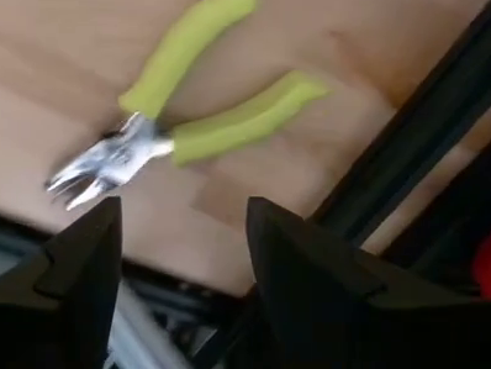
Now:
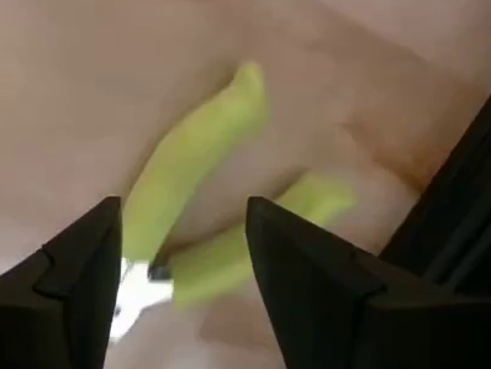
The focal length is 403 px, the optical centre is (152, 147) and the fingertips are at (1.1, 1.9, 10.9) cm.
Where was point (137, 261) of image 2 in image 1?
[145, 116]
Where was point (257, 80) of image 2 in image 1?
out of view
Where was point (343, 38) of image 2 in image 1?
out of view
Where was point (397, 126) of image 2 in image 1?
[379, 41]
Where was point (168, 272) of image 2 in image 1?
[167, 136]
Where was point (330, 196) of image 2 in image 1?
[304, 83]
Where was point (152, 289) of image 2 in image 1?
[155, 144]
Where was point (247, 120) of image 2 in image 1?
[241, 7]
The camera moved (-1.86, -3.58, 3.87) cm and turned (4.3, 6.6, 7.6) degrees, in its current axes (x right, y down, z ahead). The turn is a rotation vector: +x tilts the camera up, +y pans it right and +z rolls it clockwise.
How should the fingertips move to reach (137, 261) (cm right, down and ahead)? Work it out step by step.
Same point in image 1: (145, 116)
Lens distortion: small
Corrected for the turn = (145, 116) rotated by (-4.3, -6.6, -7.6) degrees = (96, 150)
Disparity in y = 150 - 261 = -111 px
Pixels from centre = 150 - 147 = 3 px
Depth = (focal length × move down - pixels from centre × move ahead) / disparity = (403 × (-3.58) - 3 × 3.87) / (-111) = (-1442.74 - 11.61) / (-111) = -1454.35 / (-111) = 13.1 cm
Right of the camera = (x - centre x) × depth / focal length = (137 - 152) × 13.1 / 403 = -0.5 cm
Down from the camera = (y - centre y) × depth / focal length = (261 - 147) × 13.1 / 403 = 3.7 cm
Offset = (right, down, depth) - fingertips = (-0.5, 3.7, 13.1) - (1.1, 1.9, 10.9) = (-1.6, 1.8, 2.2) cm
Between the fingers? no
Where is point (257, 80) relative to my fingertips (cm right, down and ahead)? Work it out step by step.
Same point in image 1: out of view, so can't triangulate
Estimated depth ≈ 12.2 cm
Right of the camera = (x - centre x) × depth / focal length = (257 - 152) × 12.2 / 403 = 3.2 cm
Down from the camera = (y - centre y) × depth / focal length = (80 - 147) × 12.2 / 403 = -2.0 cm
Offset = (right, down, depth) - fingertips = (3.2, -2.0, 12.2) - (1.1, 1.9, 10.9) = (2.1, -3.9, 1.3) cm
Between the fingers? no
